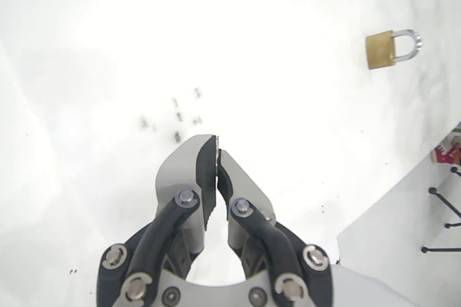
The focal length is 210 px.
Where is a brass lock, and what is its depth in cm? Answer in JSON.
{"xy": [381, 46], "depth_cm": 25.8}
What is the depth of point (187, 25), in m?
0.182
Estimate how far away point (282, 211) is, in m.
0.264
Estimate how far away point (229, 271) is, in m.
0.246
